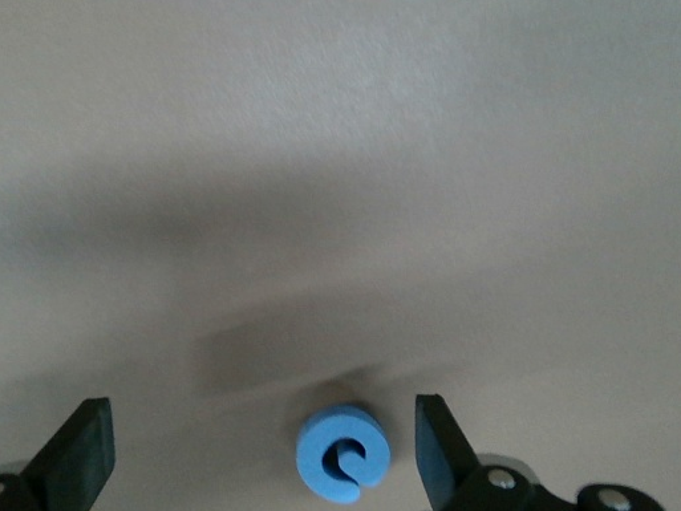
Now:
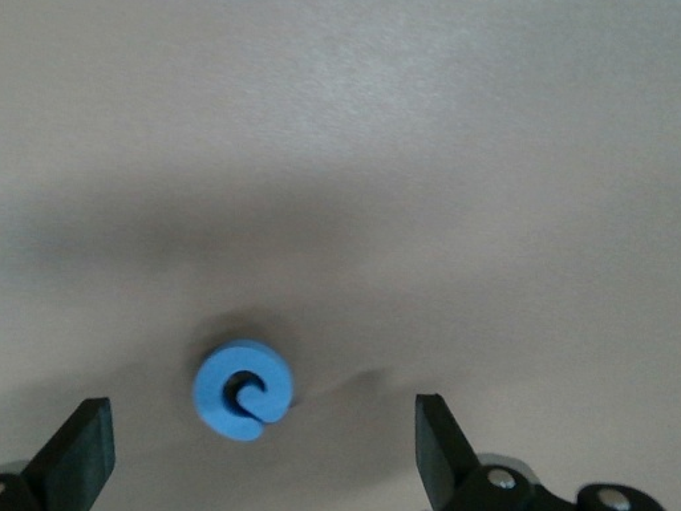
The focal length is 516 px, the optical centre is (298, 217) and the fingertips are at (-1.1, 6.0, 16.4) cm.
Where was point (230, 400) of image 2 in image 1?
[331, 465]
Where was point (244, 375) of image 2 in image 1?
[344, 440]
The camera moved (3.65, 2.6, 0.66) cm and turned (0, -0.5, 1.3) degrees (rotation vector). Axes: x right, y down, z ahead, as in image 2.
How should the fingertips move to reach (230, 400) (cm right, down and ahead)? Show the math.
Same point in image 1: (331, 465)
Lens distortion: small
Without the rotation = (331, 465) rotated by (0, 0.5, -1.3) degrees = (341, 464)
Disparity in x = 341 − 230 = 111 px
Pixels from centre = 341 − 298 = 43 px
Depth = (focal length × move right − pixels from centre × move ahead) / disparity = (516 × 3.65 − 43 × 0.66) / 111 = (1883.4 − 28.38) / 111 = 1855.02 / 111 = 16.7 cm
Right of the camera = (x − centre x) × depth / focal length = (230 − 298) × 16.7 / 516 = -2.2 cm
Down from the camera = (y − centre y) × depth / focal length = (400 − 217) × 16.7 / 516 = 5.9 cm
Offset = (right, down, depth) − fingertips = (-2.2, 5.9, 16.7) − (-1.1, 6.0, 16.4) = (-1.1, -0.1, 0.3) cm
If I closed now, would that point be between the fingertips? yes
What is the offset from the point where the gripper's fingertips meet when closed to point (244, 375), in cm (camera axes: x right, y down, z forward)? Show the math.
Same point in image 1: (344, 440)
Lens distortion: small
Without the rotation = (344, 440) rotated by (0, 0.5, -1.3) degrees = (354, 439)
Disparity in x = 354 − 244 = 110 px
Pixels from centre = 354 − 298 = 56 px
Depth = (focal length × move right − pixels from centre × move ahead) / disparity = (516 × 3.65 − 56 × 0.66) / 110 = (1883.4 − 36.96) / 110 = 1846.44 / 110 = 16.8 cm
Right of the camera = (x − centre x) × depth / focal length = (244 − 298) × 16.8 / 516 = -1.8 cm
Down from the camera = (y − centre y) × depth / focal length = (375 − 217) × 16.8 / 516 = 5.1 cm
Offset = (right, down, depth) − fingertips = (-1.8, 5.1, 16.8) − (-1.1, 6.0, 16.4) = (-0.7, -0.9, 0.4) cm
If I closed now, would that point be between the fingertips? yes
